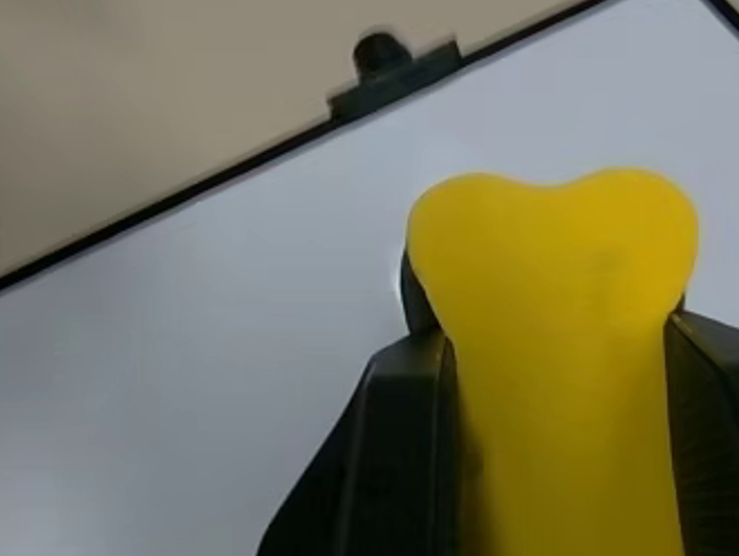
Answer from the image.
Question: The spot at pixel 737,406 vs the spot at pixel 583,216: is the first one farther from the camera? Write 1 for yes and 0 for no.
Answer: 0

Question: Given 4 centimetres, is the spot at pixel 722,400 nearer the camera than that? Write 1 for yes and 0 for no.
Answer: 0

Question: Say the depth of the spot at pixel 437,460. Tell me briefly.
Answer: The depth is 7.3 centimetres.

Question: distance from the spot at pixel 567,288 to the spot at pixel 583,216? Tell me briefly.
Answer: Straight line: 1.0 centimetres.

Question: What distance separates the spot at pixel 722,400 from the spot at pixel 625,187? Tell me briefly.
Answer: My estimate is 3.7 centimetres.

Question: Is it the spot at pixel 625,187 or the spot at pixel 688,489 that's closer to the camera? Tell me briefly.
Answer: That's the spot at pixel 688,489.

